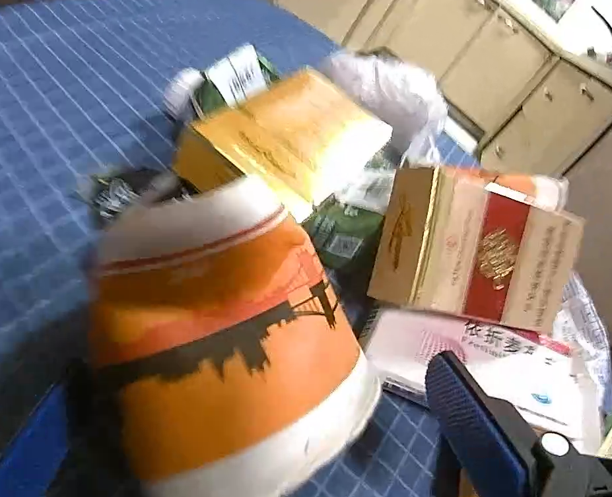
camera to the orange paper cup at pixel (229,369) distance pls
In cm, please.
approx. 8.3 centimetres
camera to the surface at (533,442) distance pls
In cm, please.
approx. 7.2 centimetres
camera to the surface at (554,37) distance pls
In cm, please.
approx. 197.0 centimetres
camera to the surface at (395,317) distance pls
In cm, please.
approx. 17.1 centimetres
camera to the surface at (151,219) distance pls
In cm, please.
approx. 8.6 centimetres
camera to the surface at (361,41) distance pls
In cm, please.
approx. 178.8 centimetres
